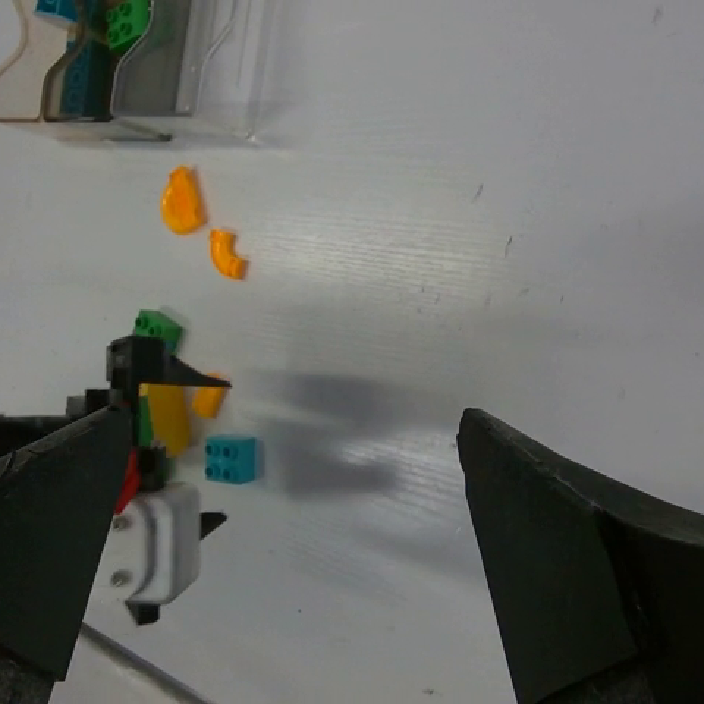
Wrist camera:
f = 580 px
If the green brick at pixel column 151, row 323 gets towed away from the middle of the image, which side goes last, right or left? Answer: right
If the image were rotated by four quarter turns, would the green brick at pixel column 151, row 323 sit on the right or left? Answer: left
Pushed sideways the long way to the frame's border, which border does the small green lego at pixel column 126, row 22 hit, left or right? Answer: right
